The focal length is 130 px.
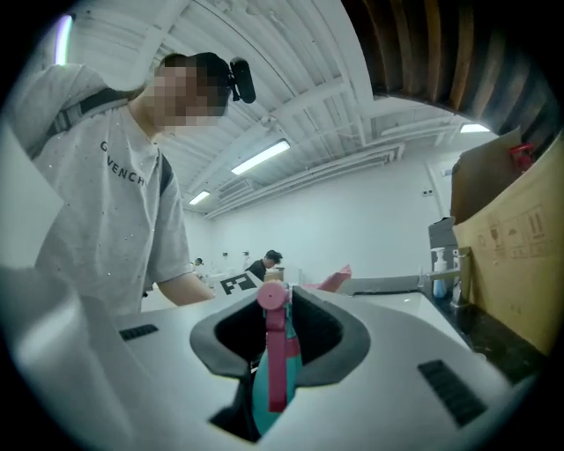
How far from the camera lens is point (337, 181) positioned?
2496 mm

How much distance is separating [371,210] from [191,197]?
441.1 centimetres

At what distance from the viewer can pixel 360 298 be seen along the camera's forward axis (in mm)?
485

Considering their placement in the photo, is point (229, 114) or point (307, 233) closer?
point (229, 114)

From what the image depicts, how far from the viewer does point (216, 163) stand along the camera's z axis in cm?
226.1

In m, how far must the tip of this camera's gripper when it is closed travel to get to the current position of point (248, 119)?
2.198

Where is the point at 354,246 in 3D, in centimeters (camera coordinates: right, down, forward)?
(129.7, 37.7, 217.8)

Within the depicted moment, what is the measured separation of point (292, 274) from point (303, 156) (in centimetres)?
237.7

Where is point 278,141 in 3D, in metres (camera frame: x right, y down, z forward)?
(-0.040, -1.183, 1.696)

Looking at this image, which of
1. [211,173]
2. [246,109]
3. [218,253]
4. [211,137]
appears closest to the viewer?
[246,109]

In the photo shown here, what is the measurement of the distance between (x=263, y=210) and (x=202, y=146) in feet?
6.867

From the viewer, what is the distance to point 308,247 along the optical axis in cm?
268.5

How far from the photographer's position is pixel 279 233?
3.148 m

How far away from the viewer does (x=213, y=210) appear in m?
4.336

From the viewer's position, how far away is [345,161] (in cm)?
205.8

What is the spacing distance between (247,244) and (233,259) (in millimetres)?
833

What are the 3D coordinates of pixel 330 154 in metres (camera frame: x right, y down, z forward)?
(0.960, -1.405, 2.381)

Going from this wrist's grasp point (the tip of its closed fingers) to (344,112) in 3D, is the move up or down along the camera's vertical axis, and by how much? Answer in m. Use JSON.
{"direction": "up", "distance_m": 1.668}

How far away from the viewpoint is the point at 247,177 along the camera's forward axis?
304.0cm

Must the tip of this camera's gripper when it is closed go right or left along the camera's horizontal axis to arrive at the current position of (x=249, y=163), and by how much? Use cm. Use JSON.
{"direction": "left", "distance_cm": 52.8}

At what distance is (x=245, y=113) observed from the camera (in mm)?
1475

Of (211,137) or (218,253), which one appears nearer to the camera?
(211,137)

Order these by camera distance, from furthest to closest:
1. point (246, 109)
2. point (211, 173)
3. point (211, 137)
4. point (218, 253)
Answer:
point (218, 253) > point (211, 173) > point (211, 137) > point (246, 109)

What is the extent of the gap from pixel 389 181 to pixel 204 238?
5327 millimetres

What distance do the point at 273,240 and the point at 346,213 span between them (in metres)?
1.777

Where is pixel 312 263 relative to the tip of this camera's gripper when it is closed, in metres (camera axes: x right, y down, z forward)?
(0.623, 0.728, 2.474)

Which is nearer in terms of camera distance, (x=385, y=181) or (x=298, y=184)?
(x=385, y=181)
